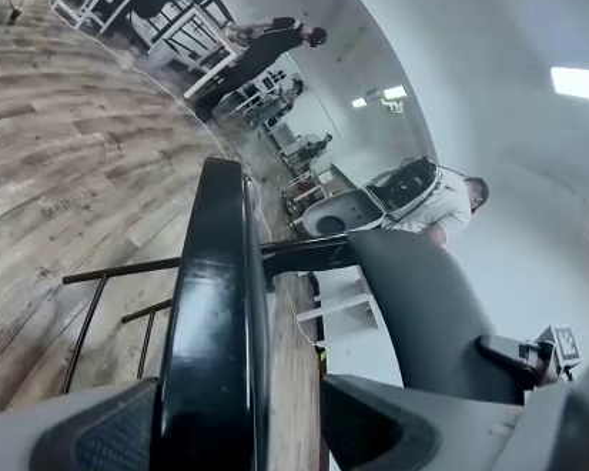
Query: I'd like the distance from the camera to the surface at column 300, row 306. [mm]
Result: The camera is 2322 mm from the surface at column 300, row 306.
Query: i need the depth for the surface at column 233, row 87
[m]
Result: Roughly 2.253 m from the viewpoint.
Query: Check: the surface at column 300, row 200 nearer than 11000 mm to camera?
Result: Yep
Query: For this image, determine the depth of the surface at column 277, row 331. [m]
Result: Depth: 1.570 m.
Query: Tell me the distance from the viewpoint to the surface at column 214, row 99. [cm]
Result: The depth is 225.4 cm.
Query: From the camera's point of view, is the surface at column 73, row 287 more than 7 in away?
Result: Yep
